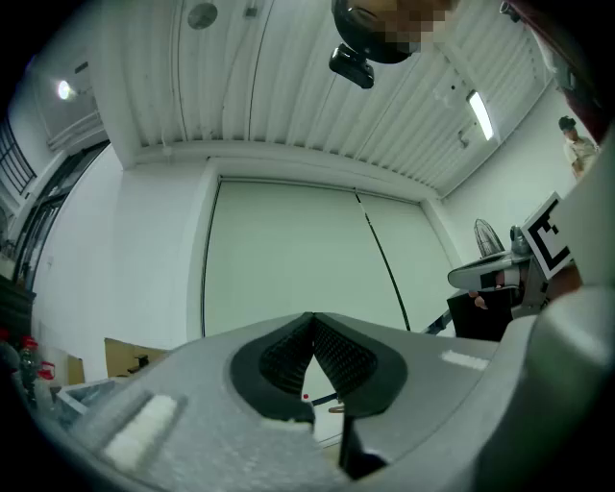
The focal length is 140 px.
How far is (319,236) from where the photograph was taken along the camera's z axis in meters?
1.40

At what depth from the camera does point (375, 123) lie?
1.39m

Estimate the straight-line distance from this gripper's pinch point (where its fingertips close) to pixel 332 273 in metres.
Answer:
1.17

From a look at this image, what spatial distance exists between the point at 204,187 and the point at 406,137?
8.630 feet

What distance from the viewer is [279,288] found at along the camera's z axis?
106.1cm

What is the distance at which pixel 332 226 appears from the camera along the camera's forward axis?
4.943 ft

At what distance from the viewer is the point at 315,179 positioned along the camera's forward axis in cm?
172.7

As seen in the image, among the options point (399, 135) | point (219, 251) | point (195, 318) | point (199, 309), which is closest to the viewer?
point (195, 318)

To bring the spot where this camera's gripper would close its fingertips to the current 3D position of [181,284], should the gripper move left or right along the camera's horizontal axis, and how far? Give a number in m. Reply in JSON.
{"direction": "left", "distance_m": 0.769}

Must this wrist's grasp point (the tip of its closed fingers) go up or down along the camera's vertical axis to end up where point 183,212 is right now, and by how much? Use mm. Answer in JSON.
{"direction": "up", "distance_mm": 296}

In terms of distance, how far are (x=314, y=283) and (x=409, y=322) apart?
1.12 metres

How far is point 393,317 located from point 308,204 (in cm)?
146.1

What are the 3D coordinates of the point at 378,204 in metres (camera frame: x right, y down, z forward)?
(1.028, -0.591, 2.000)

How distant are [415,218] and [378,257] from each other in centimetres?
146.3

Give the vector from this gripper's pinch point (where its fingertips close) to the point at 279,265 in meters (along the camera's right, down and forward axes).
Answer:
(-0.249, 0.124, 1.037)

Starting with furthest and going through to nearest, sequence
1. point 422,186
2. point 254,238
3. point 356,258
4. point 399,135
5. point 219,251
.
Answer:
point 422,186 > point 399,135 > point 356,258 > point 254,238 > point 219,251

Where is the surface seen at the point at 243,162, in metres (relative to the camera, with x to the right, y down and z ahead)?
(-0.692, -0.859, 1.343)

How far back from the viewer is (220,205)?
1.25 m

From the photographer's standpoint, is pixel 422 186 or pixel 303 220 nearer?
pixel 303 220

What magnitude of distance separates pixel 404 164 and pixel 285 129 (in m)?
2.02

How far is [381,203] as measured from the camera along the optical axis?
2051 millimetres

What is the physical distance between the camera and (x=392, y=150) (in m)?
1.79

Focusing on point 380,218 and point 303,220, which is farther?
point 380,218

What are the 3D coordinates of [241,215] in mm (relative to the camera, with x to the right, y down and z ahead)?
(-625, -261, 1262)

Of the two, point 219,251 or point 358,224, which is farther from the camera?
point 358,224

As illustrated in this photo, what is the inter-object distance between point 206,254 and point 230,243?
0.21 meters

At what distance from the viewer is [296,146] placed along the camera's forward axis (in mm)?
1563
